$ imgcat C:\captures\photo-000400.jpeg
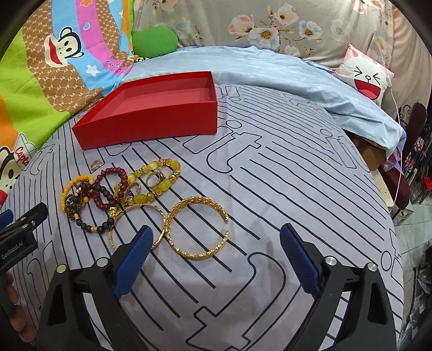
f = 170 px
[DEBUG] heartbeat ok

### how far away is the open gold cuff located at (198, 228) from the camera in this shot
143 millimeters

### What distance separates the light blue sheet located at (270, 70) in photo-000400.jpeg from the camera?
460 millimeters

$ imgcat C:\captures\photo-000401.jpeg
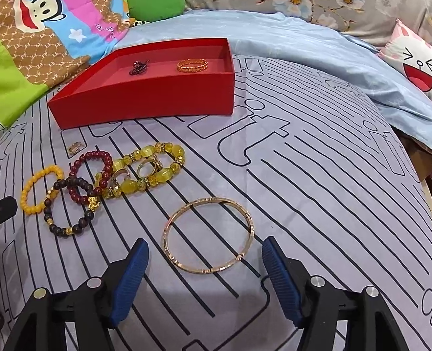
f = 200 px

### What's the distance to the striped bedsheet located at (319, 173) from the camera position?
165 millimeters

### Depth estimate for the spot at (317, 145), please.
189 millimeters

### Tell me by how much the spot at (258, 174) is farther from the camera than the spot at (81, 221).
39 millimeters

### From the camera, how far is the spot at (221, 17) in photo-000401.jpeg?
737 millimeters

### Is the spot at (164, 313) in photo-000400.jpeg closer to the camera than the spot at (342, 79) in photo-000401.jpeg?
yes

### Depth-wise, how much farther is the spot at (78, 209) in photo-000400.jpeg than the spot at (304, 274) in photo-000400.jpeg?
70 millimeters

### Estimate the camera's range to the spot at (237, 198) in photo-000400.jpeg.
163 millimeters

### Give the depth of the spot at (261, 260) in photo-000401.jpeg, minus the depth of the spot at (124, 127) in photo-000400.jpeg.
-83 millimeters

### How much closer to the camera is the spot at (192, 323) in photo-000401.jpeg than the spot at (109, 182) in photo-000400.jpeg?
85 millimeters

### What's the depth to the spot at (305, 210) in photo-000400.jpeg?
150 millimeters

